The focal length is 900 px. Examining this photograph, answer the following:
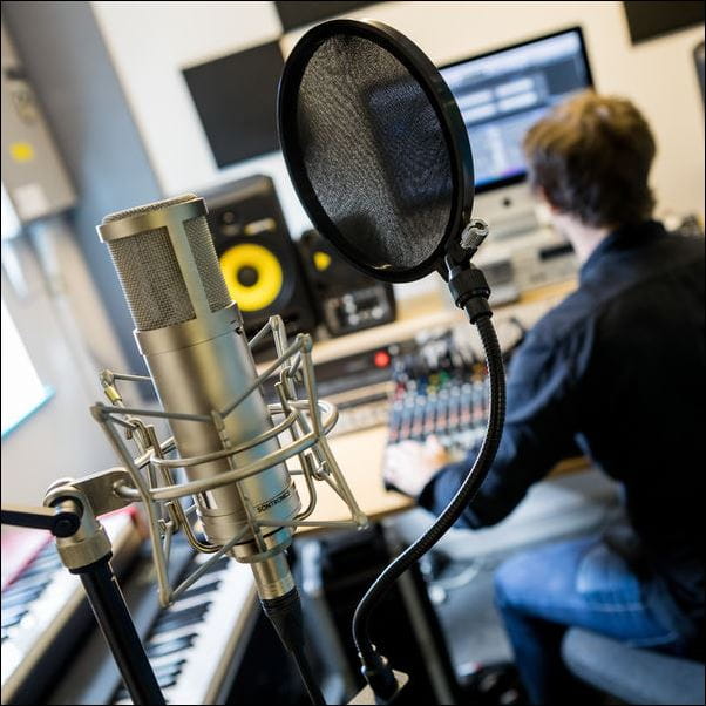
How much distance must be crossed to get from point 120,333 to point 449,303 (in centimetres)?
89

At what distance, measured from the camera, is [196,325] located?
0.47m

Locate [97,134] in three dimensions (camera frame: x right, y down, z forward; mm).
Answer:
(-682, -585, 2400)

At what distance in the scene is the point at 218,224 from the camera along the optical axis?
7.04ft

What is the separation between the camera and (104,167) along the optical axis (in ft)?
7.91

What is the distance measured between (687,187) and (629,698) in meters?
1.45

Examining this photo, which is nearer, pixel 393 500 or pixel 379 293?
pixel 393 500

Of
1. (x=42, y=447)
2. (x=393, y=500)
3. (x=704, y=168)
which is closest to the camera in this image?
(x=393, y=500)

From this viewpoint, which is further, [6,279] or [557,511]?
[557,511]

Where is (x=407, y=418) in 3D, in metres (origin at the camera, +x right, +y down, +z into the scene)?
(0.11, 0.14, 1.89)

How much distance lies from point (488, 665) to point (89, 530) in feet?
5.98

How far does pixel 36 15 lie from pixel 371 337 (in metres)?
1.20

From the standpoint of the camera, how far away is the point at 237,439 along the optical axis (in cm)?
48

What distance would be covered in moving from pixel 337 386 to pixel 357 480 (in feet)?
1.53

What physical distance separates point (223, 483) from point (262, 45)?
2.14 m

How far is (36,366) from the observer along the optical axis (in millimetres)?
2072

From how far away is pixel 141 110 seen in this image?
2447mm

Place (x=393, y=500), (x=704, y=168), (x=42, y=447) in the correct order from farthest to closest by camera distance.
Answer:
1. (x=704, y=168)
2. (x=42, y=447)
3. (x=393, y=500)

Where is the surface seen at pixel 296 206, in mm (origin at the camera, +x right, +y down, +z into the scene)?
(-156, -401, 2465)

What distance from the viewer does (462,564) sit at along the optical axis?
2.79 m

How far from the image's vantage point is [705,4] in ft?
7.50

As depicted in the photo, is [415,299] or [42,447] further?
[415,299]

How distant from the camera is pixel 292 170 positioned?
545 millimetres
